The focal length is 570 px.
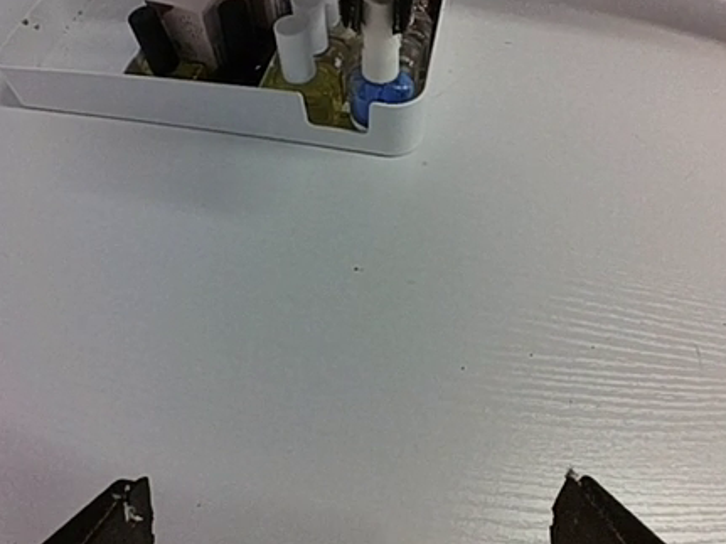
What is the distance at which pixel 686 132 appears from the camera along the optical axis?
0.29 meters

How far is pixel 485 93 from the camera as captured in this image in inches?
11.94

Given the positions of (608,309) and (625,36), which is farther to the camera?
(625,36)

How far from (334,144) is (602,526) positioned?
9.31 inches

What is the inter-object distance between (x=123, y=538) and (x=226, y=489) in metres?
0.14

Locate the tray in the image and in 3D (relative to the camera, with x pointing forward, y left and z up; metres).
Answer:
(202, 105), at (0.276, 0.082, 0.084)

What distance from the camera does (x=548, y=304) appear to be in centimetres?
24.6

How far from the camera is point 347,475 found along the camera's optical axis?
0.709 feet

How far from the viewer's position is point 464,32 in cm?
32.8

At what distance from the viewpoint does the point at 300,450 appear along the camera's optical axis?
0.725 ft

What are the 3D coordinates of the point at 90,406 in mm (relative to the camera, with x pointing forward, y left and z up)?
(229, 119, -61)

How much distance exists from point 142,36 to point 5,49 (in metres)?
0.13

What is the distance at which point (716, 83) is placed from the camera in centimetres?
30.9

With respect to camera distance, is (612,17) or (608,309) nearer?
(608,309)

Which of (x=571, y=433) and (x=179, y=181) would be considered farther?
(x=179, y=181)

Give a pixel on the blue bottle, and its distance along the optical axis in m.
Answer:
(381, 96), 0.254 m

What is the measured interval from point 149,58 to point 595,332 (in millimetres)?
250

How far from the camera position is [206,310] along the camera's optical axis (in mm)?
249

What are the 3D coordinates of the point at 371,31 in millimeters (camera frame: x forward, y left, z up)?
(218, -4, 97)
